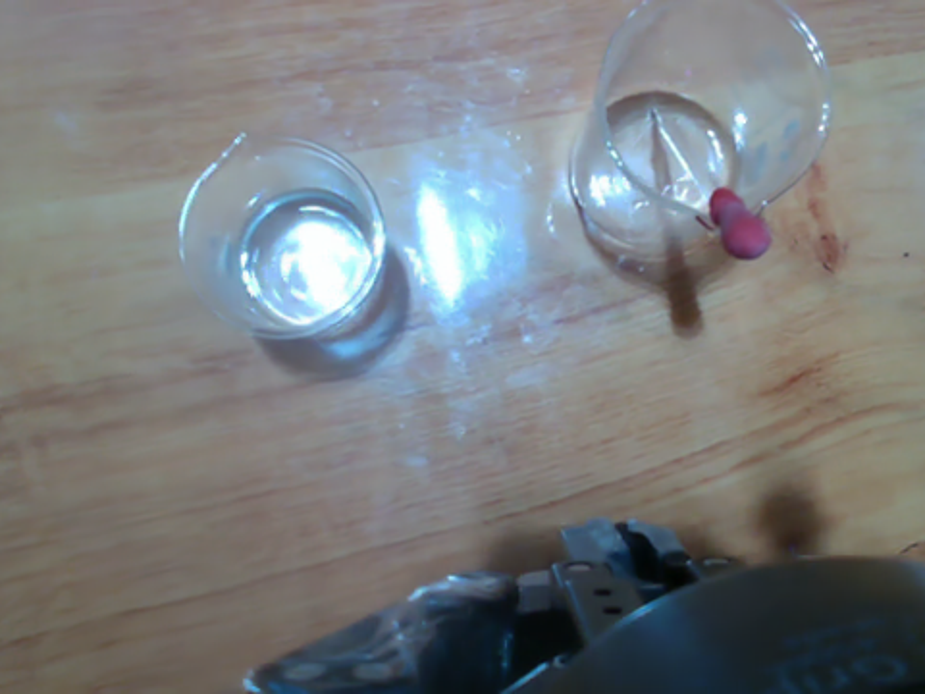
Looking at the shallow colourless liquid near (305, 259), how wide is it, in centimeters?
Approx. 6.1 centimetres
